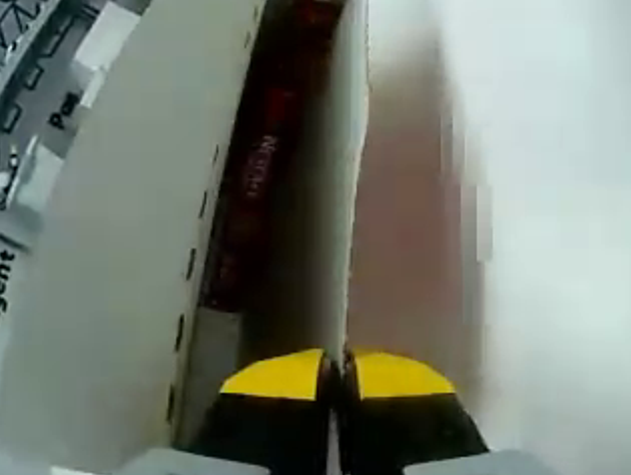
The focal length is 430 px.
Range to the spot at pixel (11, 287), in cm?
185.7 centimetres

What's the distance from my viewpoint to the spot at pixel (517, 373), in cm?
13.6 centimetres

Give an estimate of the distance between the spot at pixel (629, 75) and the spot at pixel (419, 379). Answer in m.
0.144 metres

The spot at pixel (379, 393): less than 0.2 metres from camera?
Yes

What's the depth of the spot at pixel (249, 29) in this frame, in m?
0.174 metres

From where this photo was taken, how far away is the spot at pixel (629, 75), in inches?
5.0 inches

